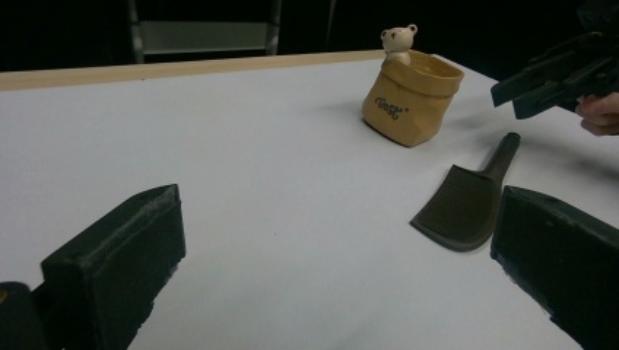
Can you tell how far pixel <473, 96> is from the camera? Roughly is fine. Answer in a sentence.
Pixel <473, 96> sits about 50 centimetres away.
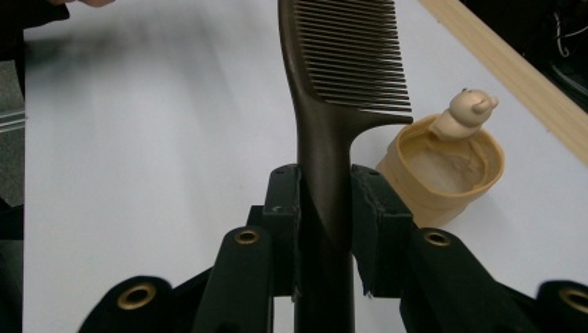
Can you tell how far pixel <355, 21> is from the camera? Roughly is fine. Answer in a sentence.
Pixel <355, 21> sits about 10 centimetres away.
